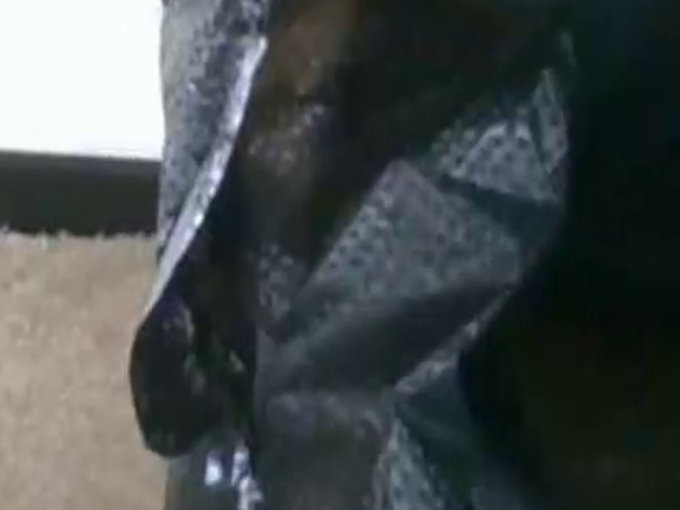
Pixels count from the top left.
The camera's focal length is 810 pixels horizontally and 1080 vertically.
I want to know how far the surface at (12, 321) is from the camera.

53.3 cm

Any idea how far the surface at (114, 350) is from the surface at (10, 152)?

12.6 cm

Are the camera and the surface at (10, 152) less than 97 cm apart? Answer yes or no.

yes

